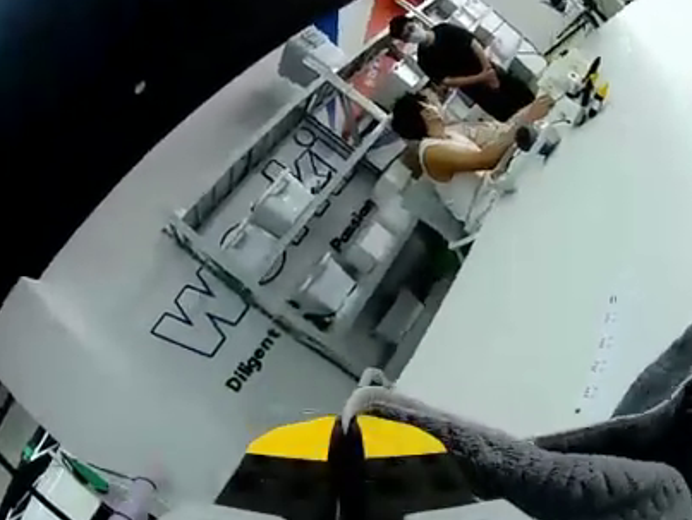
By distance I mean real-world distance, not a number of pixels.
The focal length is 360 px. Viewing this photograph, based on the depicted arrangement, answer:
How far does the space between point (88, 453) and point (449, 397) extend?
230.9 cm

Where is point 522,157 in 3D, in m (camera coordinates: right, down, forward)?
(0.586, -0.340, 1.069)

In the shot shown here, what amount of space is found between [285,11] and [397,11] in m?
1.917

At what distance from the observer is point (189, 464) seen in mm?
1929

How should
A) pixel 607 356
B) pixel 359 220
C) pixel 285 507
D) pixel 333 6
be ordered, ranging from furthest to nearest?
pixel 333 6 → pixel 359 220 → pixel 607 356 → pixel 285 507

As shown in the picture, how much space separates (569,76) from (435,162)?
0.781 meters

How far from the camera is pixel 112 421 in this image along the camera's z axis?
1788 millimetres

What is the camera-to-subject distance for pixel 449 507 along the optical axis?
0.061m

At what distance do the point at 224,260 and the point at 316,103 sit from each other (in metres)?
1.776

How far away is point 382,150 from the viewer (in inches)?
119.88

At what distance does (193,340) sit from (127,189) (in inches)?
47.74

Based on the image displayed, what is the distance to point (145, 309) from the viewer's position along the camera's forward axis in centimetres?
218.3

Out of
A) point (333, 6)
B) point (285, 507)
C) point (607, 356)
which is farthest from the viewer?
point (333, 6)

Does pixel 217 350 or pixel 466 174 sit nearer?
pixel 466 174

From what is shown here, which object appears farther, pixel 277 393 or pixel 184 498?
pixel 277 393

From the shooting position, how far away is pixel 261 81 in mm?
2888

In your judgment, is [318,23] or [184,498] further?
[318,23]

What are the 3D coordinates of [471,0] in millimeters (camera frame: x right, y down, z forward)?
(1675, -3523, 3789)

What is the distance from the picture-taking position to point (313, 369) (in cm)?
249.7

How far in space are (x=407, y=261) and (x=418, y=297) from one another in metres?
0.295

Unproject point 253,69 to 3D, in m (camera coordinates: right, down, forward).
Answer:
(-0.851, -1.703, 2.870)

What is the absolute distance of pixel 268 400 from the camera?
7.702ft

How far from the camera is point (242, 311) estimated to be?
95.75 inches
